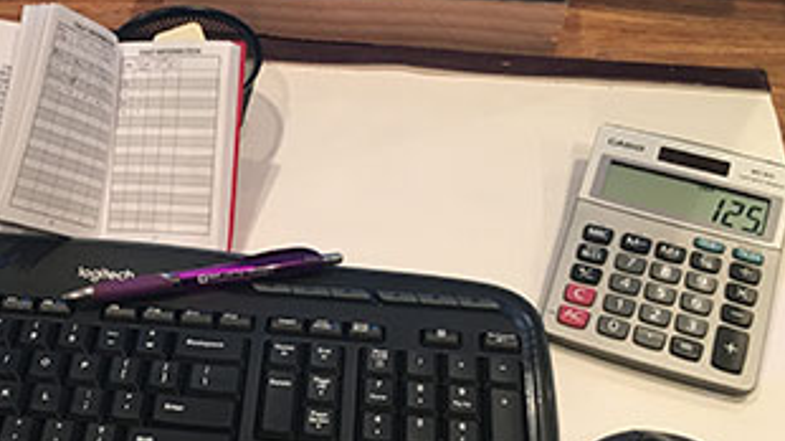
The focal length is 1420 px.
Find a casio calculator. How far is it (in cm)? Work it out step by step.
Location: (672, 257)
Opposite edges: (662, 373), (682, 140)
Apparent span = sqrt((682 - 662)**2 + (373 - 140)**2) = 234 px
Real span ~ 11.6 cm
Depth = focal length * real span / apparent span = 1420 * 11.6 / 234 = 70.4 cm
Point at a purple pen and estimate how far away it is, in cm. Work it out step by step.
Location: (208, 274)
Opposite edges: (62, 297), (340, 254)
Apparent span = sqrt((340 - 62)**2 + (297 - 254)**2) = 281 px
Real span ~ 14.0 cm
Depth = focal length * real span / apparent span = 1420 * 14.0 / 281 = 70.7 cm
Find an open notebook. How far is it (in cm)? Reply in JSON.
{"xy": [102, 133], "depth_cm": 75.9}
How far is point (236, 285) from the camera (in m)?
0.700
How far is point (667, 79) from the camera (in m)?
0.824
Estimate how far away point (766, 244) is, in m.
0.701
